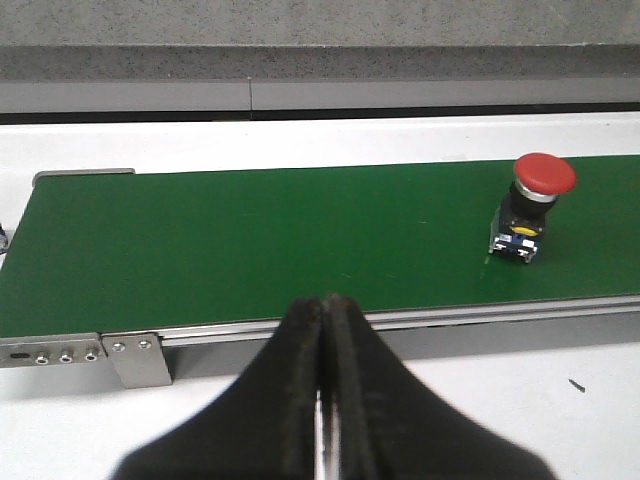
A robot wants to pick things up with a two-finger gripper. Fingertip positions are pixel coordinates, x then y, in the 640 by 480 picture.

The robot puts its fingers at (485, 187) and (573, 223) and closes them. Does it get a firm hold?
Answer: Yes

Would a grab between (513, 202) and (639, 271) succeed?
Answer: No

